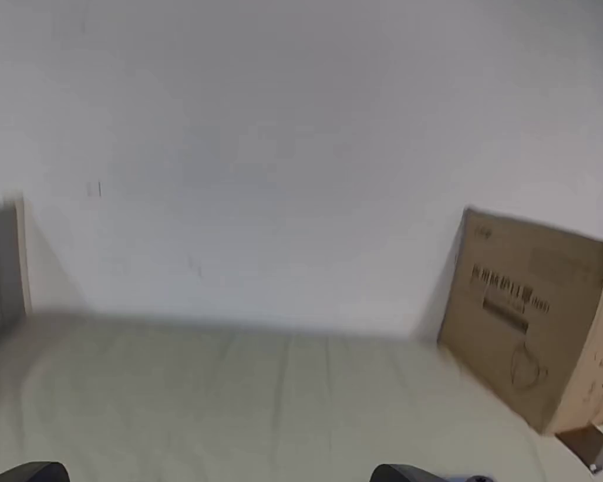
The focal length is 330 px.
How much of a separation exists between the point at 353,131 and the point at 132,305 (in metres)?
0.901

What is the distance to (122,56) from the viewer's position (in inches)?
33.43

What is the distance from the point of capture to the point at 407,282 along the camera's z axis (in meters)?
1.169

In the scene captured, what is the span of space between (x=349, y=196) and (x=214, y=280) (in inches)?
19.80

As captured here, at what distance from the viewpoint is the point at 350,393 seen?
723 millimetres

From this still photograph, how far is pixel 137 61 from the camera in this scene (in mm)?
864

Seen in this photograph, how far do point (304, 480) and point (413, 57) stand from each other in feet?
4.102

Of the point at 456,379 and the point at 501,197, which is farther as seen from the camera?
the point at 501,197

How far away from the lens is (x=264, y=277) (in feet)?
3.437

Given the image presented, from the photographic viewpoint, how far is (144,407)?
525mm

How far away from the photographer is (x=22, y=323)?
74.2cm

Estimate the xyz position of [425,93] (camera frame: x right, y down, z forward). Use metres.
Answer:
(0.446, -0.523, 1.082)

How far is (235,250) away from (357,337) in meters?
0.500

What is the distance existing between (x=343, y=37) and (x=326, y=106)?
0.858 ft

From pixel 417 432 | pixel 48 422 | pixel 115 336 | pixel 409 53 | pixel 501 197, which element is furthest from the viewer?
pixel 501 197

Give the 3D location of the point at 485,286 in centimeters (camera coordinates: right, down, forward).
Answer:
(62.2, 11.9, 103.0)

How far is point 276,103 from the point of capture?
38.66 inches

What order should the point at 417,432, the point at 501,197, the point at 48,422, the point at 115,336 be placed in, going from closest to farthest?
the point at 48,422
the point at 417,432
the point at 115,336
the point at 501,197

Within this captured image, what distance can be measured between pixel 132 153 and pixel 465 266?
46.03 inches

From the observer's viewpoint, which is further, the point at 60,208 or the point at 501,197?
the point at 501,197

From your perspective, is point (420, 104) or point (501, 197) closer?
point (420, 104)

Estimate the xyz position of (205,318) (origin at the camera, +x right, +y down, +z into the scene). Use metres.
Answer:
(-0.306, 0.247, 1.021)

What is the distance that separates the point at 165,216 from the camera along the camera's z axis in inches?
37.56
